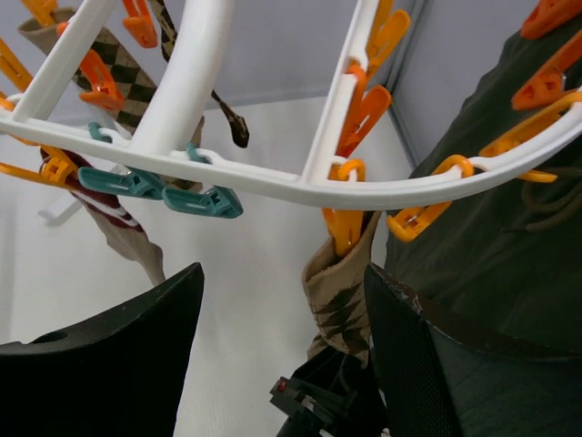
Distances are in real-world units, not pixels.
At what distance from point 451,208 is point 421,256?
0.08 meters

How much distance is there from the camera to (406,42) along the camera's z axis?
0.71m

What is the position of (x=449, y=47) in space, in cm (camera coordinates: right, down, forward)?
(27.1, -29.7, 60.3)

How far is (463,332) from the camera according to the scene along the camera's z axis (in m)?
0.08

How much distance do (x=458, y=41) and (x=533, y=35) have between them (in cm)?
39.8

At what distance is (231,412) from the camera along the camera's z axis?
501mm

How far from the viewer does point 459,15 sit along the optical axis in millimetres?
569

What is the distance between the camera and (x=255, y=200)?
0.66m

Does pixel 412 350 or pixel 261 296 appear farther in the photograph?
pixel 261 296

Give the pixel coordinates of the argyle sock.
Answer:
(342, 300)

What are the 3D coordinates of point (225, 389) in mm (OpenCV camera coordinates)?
(-96, 243, 514)

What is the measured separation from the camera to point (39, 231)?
62.1 cm

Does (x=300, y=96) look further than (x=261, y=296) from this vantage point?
Yes

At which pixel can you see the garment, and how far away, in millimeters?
(491, 255), 268 millimeters

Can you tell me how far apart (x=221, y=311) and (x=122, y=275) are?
7.06 inches

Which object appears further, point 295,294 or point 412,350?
point 295,294

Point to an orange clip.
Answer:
(345, 227)

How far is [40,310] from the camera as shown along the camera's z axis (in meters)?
0.56

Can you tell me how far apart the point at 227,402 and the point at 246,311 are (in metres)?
0.13

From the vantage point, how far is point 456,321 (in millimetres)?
89
